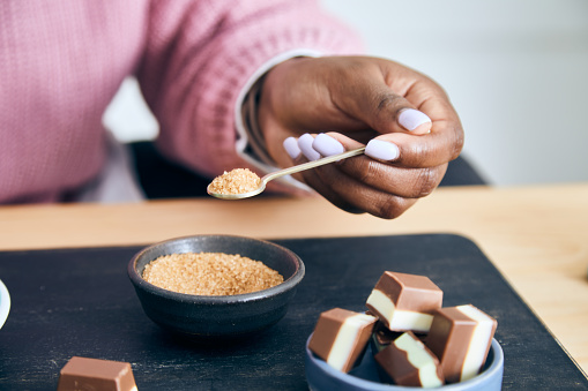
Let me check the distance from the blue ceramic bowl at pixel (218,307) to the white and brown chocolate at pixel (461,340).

Straight-line distance, the blue ceramic bowl at pixel (218,307) to the white and brown chocolate at pixel (461,340): 109 millimeters.

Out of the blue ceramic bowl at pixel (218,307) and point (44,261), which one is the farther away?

When the blue ceramic bowl at pixel (218,307) and point (44,261) are compared by camera distance, the farther is point (44,261).

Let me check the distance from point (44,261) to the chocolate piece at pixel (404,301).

The straight-line distance between point (44,261) and the chocolate piece at pixel (404,301) is 243 millimeters.

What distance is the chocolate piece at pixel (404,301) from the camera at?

The photo places the chocolate piece at pixel (404,301) at a depth of 402 millimeters.

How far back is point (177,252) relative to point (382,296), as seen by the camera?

With point (382,296) set to zero depth, point (177,252) sits at 74 millimeters.

